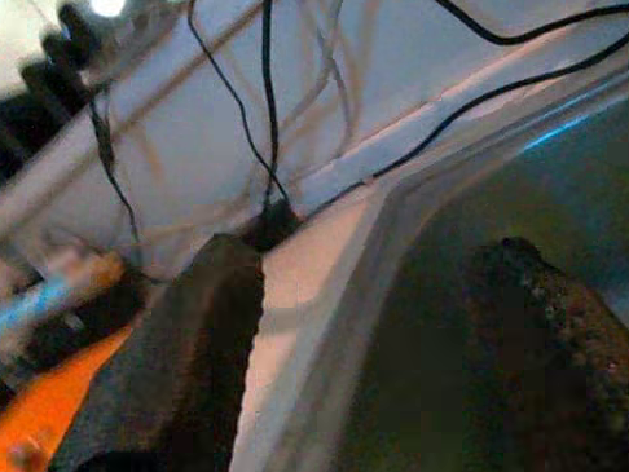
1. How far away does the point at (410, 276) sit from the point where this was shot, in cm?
34.5 cm
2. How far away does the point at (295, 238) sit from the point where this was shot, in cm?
52.8 cm
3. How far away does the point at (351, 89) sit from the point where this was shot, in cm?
48.3 cm
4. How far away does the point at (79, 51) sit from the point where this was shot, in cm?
63.4 cm
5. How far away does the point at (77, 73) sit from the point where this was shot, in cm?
64.2 cm
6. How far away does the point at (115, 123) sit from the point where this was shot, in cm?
57.5 cm
